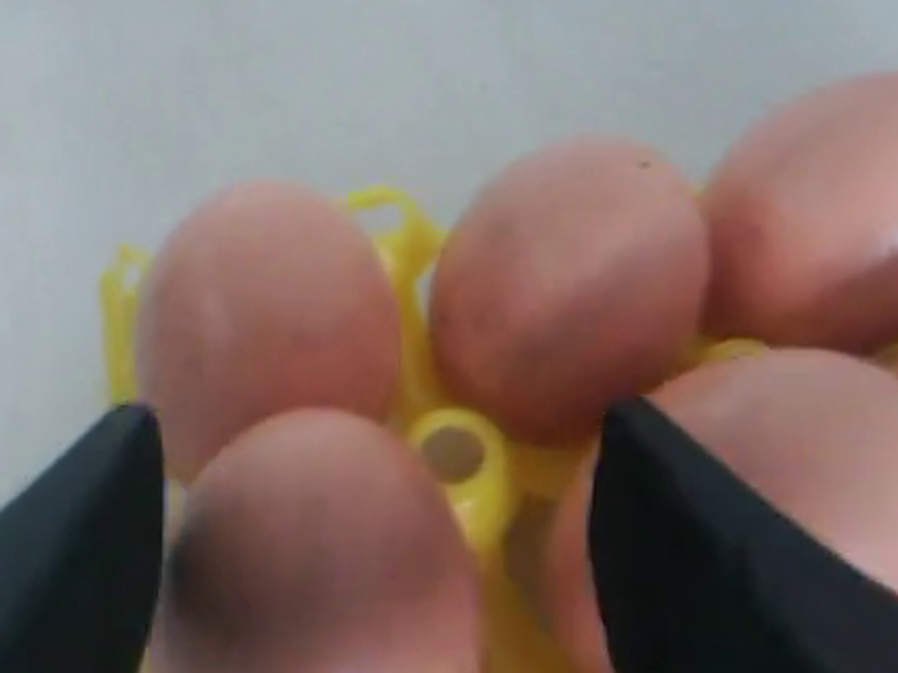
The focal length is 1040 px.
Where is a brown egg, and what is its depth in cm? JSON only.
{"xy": [570, 279], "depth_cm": 15.9}
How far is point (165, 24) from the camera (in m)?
0.293
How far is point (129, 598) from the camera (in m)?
0.094
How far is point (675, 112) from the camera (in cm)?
28.1
